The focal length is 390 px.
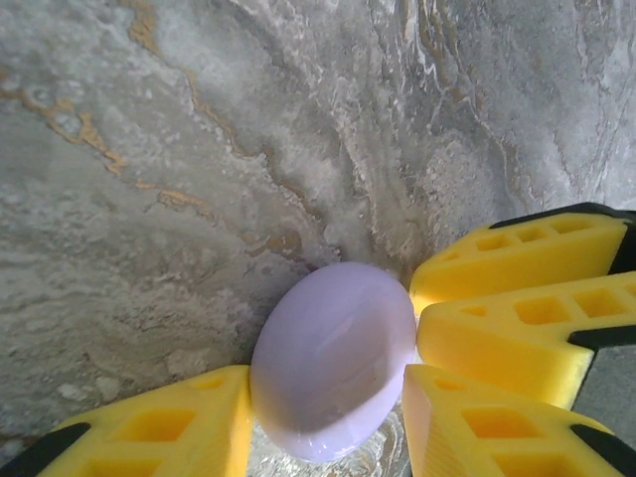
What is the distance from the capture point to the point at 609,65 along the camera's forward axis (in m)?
0.227

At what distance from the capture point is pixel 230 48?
0.073 meters

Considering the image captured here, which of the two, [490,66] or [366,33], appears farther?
[490,66]

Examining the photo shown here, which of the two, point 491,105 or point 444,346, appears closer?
point 444,346

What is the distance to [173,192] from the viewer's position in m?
0.072

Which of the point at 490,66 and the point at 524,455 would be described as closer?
the point at 524,455

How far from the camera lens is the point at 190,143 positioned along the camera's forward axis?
0.072 metres

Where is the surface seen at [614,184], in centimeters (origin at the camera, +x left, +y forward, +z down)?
(-22.9, 30.3, -4.3)

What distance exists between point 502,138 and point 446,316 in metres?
0.093

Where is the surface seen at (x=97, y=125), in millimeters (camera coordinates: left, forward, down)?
(36, 61, -18)

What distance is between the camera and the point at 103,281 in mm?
67

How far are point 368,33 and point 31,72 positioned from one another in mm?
72

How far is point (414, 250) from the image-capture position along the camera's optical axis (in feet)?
0.430

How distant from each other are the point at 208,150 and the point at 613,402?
0.094 meters

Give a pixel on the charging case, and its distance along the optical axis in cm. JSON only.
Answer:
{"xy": [333, 358], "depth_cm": 8.1}

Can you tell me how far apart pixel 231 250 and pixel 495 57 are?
11.9cm

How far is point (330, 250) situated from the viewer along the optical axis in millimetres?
104

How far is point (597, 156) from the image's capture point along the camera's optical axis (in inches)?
9.99
